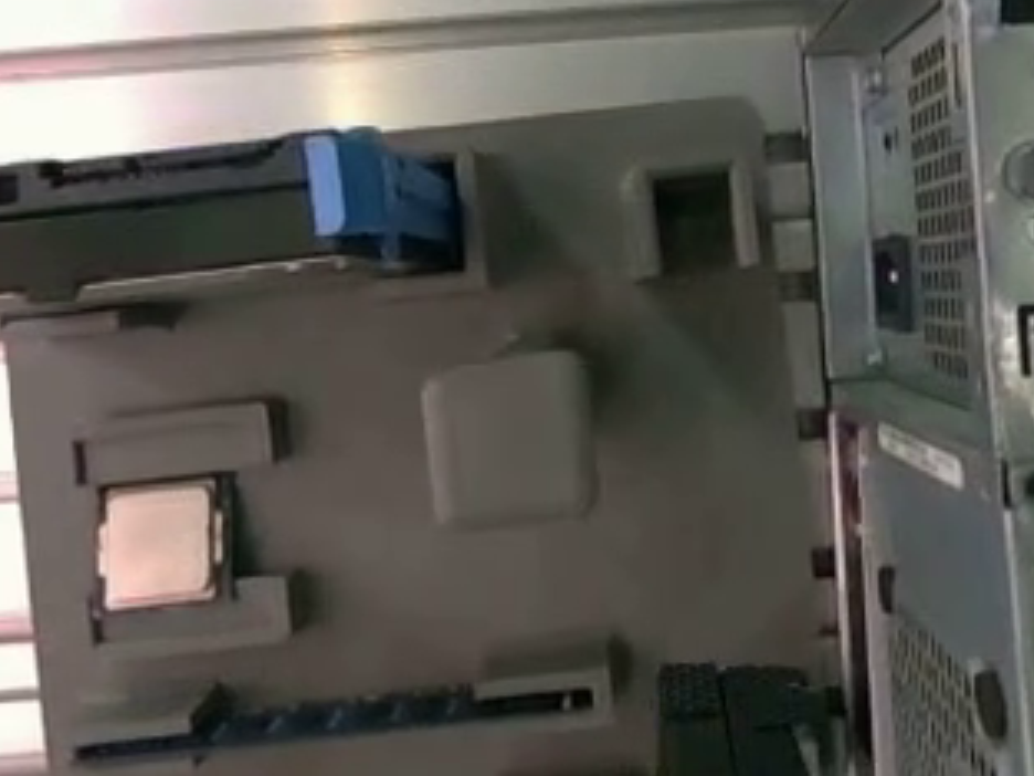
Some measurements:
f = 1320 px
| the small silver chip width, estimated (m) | 0.032 |
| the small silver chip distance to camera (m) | 0.357 |
